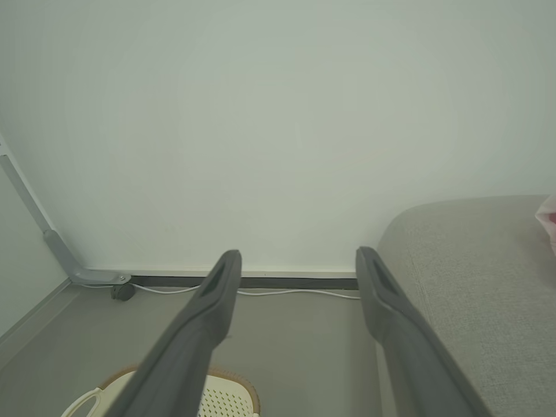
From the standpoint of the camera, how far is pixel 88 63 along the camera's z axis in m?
0.675

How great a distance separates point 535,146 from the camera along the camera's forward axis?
0.559 m

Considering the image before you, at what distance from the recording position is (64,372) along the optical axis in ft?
2.381

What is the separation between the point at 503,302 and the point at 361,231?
0.478 m

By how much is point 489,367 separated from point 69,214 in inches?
42.78

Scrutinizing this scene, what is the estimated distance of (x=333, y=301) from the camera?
802mm

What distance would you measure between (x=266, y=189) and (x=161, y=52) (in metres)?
0.368

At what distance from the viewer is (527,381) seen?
7.78 inches

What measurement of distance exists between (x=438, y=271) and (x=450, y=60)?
0.419 m

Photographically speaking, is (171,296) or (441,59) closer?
(441,59)

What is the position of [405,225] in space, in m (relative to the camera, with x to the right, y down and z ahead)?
(0.215, 0.029, 0.470)

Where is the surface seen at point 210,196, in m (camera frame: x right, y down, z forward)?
(-0.181, -0.031, 0.784)

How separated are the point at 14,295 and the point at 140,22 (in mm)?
805

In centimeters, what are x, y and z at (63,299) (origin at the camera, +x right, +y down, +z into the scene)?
(-72.5, 30.9, 96.6)

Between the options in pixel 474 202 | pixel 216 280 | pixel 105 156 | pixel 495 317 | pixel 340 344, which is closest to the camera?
pixel 216 280

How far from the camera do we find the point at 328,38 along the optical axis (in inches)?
21.94

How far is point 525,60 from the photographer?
0.498m

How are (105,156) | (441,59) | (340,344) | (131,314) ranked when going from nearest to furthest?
1. (441,59)
2. (340,344)
3. (105,156)
4. (131,314)

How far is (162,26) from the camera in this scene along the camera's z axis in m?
0.610

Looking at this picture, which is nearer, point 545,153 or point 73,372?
point 545,153

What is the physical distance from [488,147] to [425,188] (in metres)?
0.148

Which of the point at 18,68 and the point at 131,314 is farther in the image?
the point at 131,314

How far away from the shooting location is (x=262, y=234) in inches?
31.93
